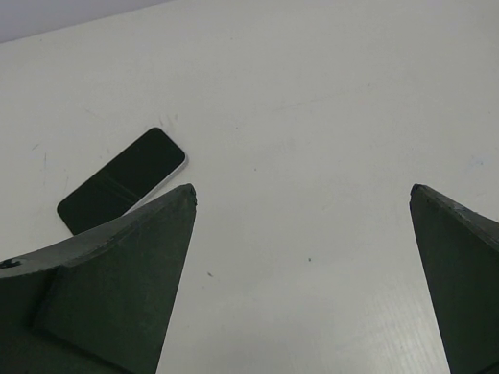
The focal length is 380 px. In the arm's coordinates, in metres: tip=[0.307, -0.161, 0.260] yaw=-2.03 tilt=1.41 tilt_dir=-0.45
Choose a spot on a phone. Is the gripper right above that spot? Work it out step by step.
Phone: at (122, 180)
Going straight down, the gripper lands at: (323, 296)
Gap right in the image: about -0.227 m
Gap up in the image: about 0.124 m
Image right, in the arm's axes = (cos(yaw), sin(yaw)) = (cos(-2.03), sin(-2.03)) = (-0.443, -0.896)
Image up, in the arm's axes = (-sin(yaw), cos(yaw)) = (0.896, -0.443)
Move = gap right * image right + gap up * image up = -0.227 * (-0.443, -0.896) + 0.124 * (0.896, -0.443) = (0.212, 0.148) m
New position = tip + move = (0.307, -0.161) + (0.212, 0.148) = (0.519, -0.013) m
Length of the move = sqrt(0.212^2 + 0.148^2) = 0.259 m
Lined up (within 0.02 m)? 0.259 >= 0.02, so no
